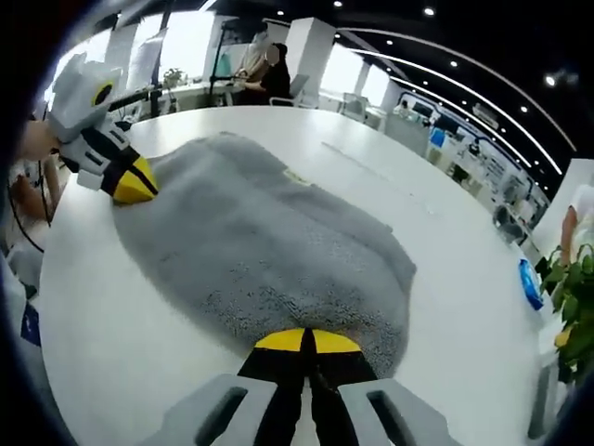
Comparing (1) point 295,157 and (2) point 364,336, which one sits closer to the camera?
(2) point 364,336

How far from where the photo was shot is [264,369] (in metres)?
0.06

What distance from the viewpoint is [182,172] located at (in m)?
0.18

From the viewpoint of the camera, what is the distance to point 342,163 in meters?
0.35

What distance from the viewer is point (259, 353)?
0.242 feet

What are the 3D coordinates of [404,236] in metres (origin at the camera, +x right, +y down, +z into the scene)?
(0.131, 0.000, 0.235)

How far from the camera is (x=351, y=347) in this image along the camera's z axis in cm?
8.0

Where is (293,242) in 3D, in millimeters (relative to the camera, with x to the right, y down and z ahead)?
(-8, 5, 145)

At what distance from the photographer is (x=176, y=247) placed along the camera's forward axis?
0.431 ft

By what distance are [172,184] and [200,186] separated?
0.04 m

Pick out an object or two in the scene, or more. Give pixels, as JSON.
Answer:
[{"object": "white table", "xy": [121, 316]}]

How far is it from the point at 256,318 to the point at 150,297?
0.08 metres

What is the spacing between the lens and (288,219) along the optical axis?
16.7cm

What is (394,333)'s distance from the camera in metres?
0.11

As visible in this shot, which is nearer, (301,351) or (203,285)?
(301,351)

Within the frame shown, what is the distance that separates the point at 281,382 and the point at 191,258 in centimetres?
11.1

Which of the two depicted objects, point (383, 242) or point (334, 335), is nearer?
point (334, 335)

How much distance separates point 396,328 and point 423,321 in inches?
2.54
